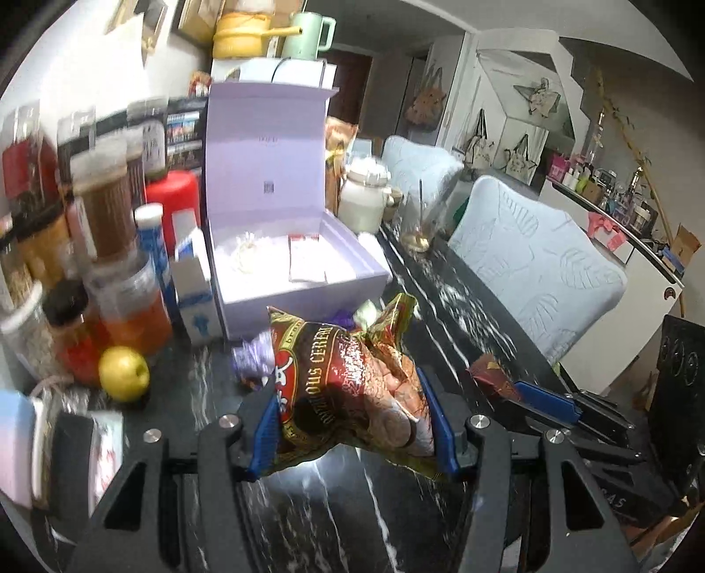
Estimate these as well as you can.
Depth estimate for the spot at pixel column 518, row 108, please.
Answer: ~164.3 centimetres
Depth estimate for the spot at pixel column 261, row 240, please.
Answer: ~46.8 centimetres
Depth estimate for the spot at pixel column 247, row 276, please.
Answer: ~38.7 centimetres
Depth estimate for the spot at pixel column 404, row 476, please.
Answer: ~21.2 centimetres
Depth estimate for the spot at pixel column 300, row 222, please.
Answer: ~49.1 centimetres
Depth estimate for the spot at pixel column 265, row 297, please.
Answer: ~28.8 centimetres
